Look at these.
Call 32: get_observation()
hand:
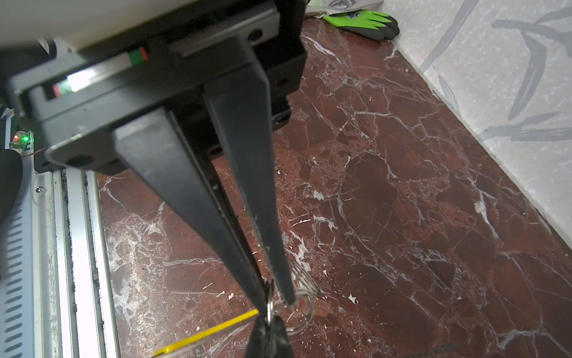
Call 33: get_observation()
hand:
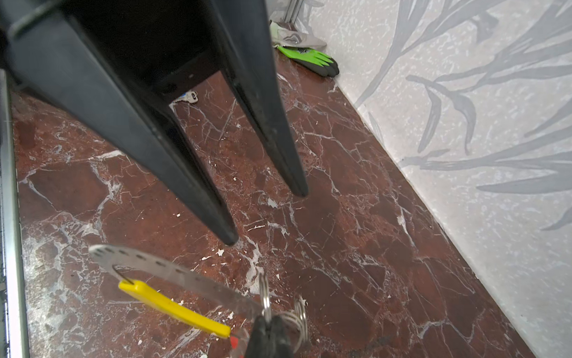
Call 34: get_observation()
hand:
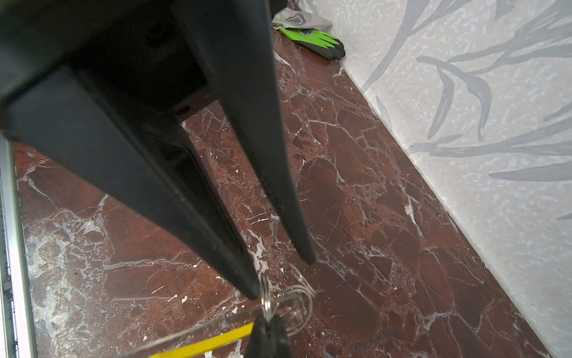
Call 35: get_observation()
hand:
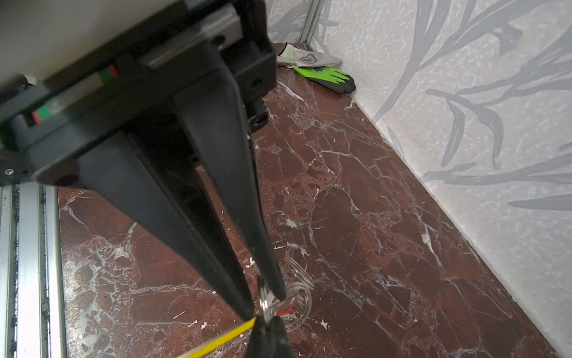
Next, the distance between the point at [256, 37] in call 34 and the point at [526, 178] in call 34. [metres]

0.616

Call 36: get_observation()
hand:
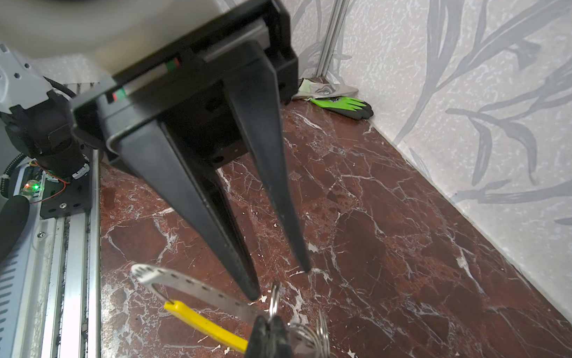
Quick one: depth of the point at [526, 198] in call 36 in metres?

0.503

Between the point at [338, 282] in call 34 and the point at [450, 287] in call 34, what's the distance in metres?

0.234

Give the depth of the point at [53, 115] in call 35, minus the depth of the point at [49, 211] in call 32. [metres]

-0.254

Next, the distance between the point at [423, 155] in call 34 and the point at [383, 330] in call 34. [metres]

0.407

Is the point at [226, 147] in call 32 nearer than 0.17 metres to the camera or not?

Yes

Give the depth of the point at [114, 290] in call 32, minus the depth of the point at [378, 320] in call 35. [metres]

-0.085

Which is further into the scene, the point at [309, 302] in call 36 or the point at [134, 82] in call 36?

point at [309, 302] in call 36

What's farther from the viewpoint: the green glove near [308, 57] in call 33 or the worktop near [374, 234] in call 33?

green glove

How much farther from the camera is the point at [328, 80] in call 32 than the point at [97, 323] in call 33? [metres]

0.300

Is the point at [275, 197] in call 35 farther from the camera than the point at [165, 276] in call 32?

Yes

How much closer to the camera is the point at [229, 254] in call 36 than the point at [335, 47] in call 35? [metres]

0.701

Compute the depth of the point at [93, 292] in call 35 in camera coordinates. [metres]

0.276

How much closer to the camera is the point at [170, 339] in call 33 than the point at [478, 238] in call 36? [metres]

0.263

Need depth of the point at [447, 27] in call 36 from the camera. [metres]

0.568

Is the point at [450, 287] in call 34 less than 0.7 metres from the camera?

Yes

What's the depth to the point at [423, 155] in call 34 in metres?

0.610

